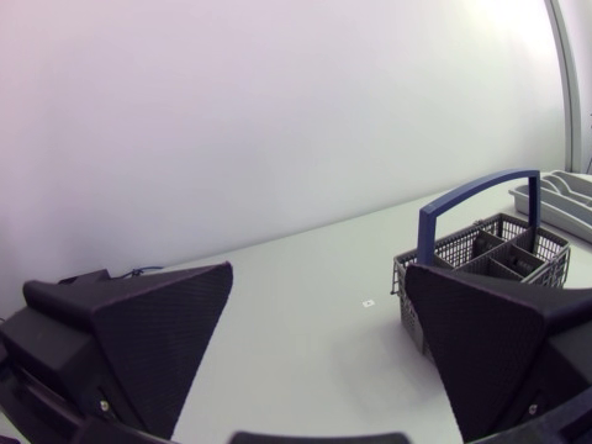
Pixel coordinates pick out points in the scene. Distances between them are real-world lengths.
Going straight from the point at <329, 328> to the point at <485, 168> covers 85.0 centimeters.
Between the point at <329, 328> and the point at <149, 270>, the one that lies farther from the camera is the point at <149, 270>.
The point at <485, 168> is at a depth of 84.6 centimeters.
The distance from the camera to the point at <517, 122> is 80.7 centimeters.
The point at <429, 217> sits 24.6 centimeters from the camera.
